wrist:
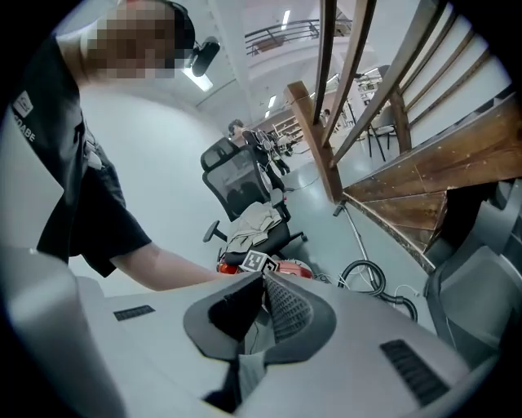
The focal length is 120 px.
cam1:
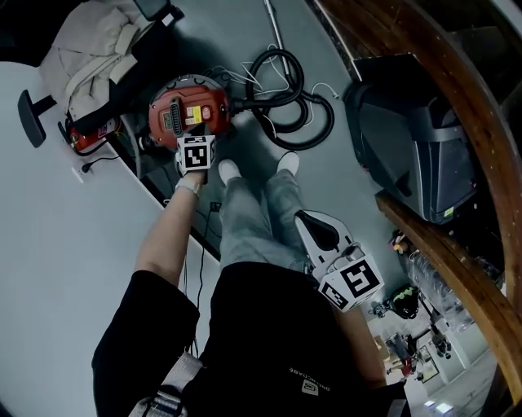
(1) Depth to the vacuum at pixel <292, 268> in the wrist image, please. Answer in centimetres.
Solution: ~56.6 cm.
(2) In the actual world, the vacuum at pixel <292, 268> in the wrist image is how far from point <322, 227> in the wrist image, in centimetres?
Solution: ~82.3 cm.
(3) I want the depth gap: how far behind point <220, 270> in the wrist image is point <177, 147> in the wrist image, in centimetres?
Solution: ~34.9 cm.
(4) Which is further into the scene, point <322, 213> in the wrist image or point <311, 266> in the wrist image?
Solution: Point <322, 213> in the wrist image.
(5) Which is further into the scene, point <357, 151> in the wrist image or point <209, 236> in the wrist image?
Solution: Point <357, 151> in the wrist image.
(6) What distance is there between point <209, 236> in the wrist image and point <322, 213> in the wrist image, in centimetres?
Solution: ~124.1 cm.
